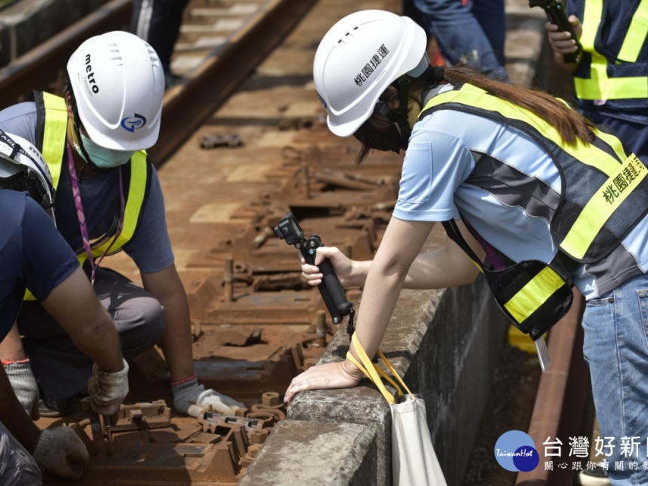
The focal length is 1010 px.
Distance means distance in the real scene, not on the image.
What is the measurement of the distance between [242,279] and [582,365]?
2018mm

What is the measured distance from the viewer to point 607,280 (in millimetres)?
3206

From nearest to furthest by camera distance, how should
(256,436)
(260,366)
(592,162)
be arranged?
(592,162), (256,436), (260,366)

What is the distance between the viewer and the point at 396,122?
328 cm

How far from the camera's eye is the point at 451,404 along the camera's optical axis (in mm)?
4553

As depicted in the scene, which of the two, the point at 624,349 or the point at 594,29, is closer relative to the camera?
the point at 624,349

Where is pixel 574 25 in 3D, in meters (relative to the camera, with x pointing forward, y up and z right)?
(4.61, 0.99, 1.14)

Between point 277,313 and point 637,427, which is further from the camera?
point 277,313

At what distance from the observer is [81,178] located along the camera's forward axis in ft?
14.0

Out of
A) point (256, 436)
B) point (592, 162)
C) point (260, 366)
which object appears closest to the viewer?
point (592, 162)

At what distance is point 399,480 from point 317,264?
799 millimetres

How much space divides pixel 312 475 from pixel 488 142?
114 cm

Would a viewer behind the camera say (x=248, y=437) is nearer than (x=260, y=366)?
Yes

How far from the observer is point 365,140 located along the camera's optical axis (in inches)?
132

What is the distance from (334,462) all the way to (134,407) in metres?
1.39

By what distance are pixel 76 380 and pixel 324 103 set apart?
1.93 m

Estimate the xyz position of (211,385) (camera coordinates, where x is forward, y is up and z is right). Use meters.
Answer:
(4.68, -0.66, -0.52)

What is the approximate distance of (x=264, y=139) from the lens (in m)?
8.89

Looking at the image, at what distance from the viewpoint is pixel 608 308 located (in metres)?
3.23

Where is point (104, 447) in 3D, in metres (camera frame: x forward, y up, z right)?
(4.01, -0.81, -0.87)

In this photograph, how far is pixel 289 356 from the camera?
4698mm

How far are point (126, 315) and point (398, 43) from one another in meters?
1.85

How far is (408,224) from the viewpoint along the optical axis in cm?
316
